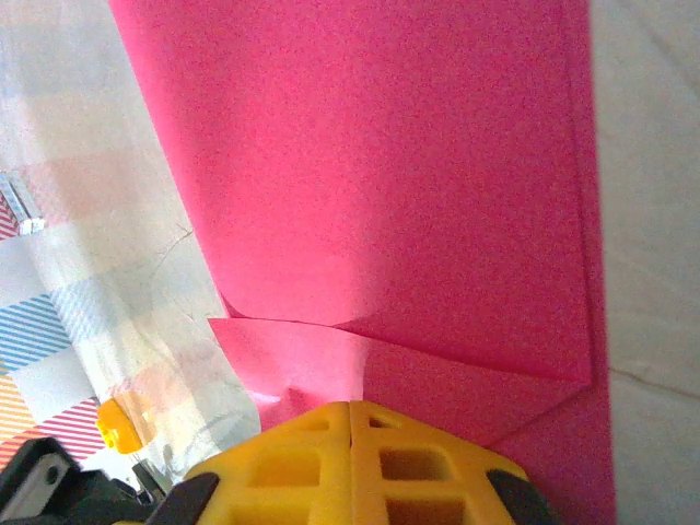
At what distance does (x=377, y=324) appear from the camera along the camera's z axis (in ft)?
0.252

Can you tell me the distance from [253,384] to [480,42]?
0.108 metres

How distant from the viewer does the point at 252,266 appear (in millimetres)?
103

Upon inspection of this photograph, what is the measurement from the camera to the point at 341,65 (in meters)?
0.061

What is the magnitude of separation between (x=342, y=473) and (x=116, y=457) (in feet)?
2.545

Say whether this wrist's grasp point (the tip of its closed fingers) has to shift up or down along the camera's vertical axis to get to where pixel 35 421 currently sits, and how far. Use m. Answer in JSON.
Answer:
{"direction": "down", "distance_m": 0.190}

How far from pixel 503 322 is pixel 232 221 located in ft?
0.220

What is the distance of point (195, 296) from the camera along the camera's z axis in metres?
0.142

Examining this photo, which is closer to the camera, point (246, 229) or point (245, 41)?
point (245, 41)

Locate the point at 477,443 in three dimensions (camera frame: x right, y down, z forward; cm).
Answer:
(2.2, 2.9, 7.0)

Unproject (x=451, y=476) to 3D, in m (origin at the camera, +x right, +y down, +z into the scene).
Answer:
(0.016, 0.032, 0.064)

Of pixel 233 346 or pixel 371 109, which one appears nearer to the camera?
pixel 371 109

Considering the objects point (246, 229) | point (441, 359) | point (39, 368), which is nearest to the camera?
point (441, 359)

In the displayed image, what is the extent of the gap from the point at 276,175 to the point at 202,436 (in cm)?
17.1

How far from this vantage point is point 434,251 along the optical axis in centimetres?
6.1

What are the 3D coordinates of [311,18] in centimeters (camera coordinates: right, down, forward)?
(-0.5, -3.6, 6.2)

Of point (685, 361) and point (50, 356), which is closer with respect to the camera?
point (685, 361)

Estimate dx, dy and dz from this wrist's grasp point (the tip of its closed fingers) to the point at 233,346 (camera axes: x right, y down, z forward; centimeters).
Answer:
(-3.4, -1.1, 3.2)

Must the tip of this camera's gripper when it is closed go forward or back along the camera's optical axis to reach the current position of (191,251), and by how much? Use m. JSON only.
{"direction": "forward", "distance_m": 0.036}

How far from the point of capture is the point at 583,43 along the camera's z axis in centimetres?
4.0

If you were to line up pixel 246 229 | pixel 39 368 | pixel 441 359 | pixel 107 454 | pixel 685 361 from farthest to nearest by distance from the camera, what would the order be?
pixel 107 454, pixel 39 368, pixel 246 229, pixel 441 359, pixel 685 361

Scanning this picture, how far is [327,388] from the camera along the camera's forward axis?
0.098 m

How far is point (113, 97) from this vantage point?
12.9 cm

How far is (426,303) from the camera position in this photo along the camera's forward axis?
0.066 metres

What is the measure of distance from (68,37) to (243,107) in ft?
0.332

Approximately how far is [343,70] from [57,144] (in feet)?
0.663

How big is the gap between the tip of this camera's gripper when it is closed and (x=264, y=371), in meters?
0.035
